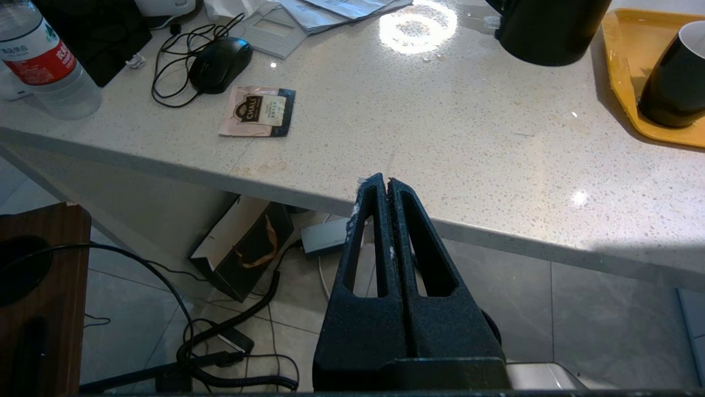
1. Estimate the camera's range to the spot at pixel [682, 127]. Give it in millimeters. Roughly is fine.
456 millimeters
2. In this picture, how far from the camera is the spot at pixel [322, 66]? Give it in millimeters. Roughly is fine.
533 millimeters
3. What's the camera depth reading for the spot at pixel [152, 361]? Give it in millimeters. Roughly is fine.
1108 millimeters
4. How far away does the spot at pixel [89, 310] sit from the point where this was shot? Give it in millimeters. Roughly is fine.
1206 millimeters
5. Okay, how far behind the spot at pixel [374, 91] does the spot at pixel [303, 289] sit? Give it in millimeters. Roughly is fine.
702 millimeters
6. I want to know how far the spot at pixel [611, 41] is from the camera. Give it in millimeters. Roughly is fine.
514 millimeters
